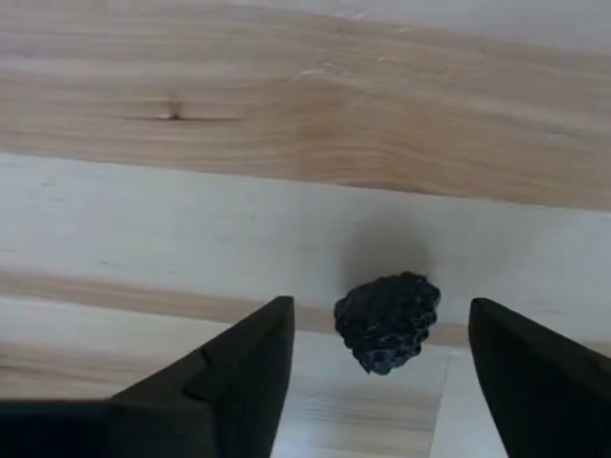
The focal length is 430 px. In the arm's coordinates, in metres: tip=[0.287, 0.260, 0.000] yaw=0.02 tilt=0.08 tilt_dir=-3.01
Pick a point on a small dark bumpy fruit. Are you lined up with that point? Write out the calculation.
Small dark bumpy fruit: at (388, 320)
Where the gripper would land: (384, 312)
Offset right in the image: about 0.000 m
Offset up in the image: about 0.001 m
Image right, in the arm's axes = (cos(yaw), sin(yaw)) = (cos(0.02), sin(0.02)) = (1.000, 0.020)
Image up, in the arm's axes = (-sin(yaw), cos(yaw)) = (-0.020, 1.000)
Move = offset right * image right + offset up * image up = 0.000 * (1.000, 0.020) + 0.001 * (-0.020, 1.000) = (0.000, 0.001) m
Goal = tip + move = (0.287, 0.260) + (0.000, 0.001) = (0.287, 0.261) m
Length of the move = sqrt(0.000^2 + 0.001^2) = 0.001 m
Lined up (within 0.02 m)? 0.001 < 0.02, so yes
